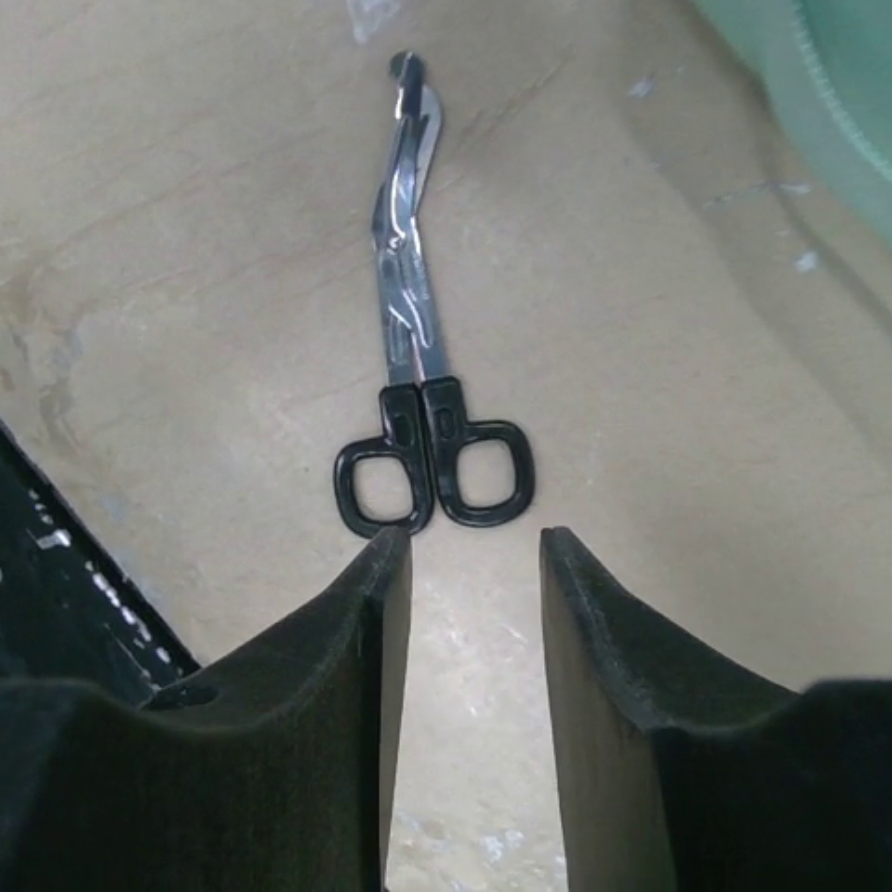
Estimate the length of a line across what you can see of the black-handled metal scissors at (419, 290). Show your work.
True size ~ 13.7 cm
Edges: (400, 55), (436, 501)
Size in the image = sqrt((436 - 400)**2 + (501 - 55)**2) = 447 px
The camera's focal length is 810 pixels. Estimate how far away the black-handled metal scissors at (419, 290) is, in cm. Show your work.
Distance = focal length * true size / size in the image = 810 * 13.7 / 447 = 24.8 cm
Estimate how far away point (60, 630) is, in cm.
27.1
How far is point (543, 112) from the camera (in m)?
0.242
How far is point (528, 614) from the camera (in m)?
0.257
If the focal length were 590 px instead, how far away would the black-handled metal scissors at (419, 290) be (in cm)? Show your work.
Distance = focal length * true size / size in the image = 590 * 13.7 / 447 = 18.1 cm
